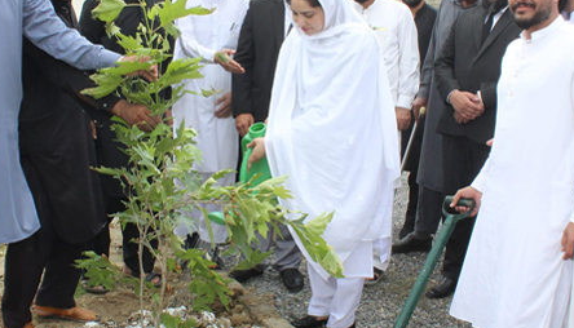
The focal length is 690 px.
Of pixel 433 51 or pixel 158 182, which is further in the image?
pixel 433 51

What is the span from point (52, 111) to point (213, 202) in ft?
3.79

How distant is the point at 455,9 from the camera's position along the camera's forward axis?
15.8 ft

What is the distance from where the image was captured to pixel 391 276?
14.8ft

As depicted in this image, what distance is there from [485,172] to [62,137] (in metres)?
1.91

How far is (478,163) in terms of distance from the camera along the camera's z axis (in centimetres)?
408

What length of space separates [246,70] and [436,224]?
66.2 inches

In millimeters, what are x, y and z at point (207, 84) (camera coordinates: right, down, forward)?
(-538, -537, 4625)

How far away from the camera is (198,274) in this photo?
108 inches

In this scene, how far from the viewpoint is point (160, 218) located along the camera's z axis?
2671 mm

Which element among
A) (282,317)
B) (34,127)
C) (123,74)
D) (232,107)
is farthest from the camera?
(232,107)

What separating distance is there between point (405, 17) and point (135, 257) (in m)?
2.53

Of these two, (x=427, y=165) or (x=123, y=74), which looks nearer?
(x=123, y=74)

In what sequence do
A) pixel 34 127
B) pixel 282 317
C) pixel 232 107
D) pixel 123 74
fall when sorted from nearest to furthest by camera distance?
pixel 123 74
pixel 34 127
pixel 282 317
pixel 232 107

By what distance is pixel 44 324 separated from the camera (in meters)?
3.46

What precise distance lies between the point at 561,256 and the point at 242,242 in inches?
45.2

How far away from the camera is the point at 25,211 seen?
3027mm

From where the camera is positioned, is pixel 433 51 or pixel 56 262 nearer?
pixel 56 262

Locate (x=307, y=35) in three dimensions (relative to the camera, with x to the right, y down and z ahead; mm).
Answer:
(101, -650, 3475)

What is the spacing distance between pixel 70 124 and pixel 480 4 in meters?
2.54

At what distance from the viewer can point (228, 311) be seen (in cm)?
364

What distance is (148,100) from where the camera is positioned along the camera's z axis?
8.48 ft

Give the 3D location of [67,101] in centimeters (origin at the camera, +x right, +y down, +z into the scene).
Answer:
(-105, -30, 327)
